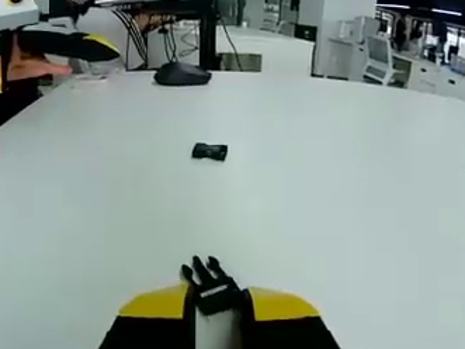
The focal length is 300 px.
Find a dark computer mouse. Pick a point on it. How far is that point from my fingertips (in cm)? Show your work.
Where the fingertips would meet: at (246, 282), depth ≈ 12.8 cm
Dark computer mouse: at (183, 73), depth ≈ 50.7 cm
Forward = object depth − fingertip depth = 50.7 − 12.8 = 37.9 cm
Right of the fingertips ≈ -7.9 cm
Down from the fingertips ≈ -21.0 cm
Distance = √(forward² + right² + down²) = √(37.9² + (-7.9)² + (-21.0)²) = 44.0 cm
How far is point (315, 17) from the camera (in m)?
4.328
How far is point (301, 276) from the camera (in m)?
0.144
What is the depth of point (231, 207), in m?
0.198
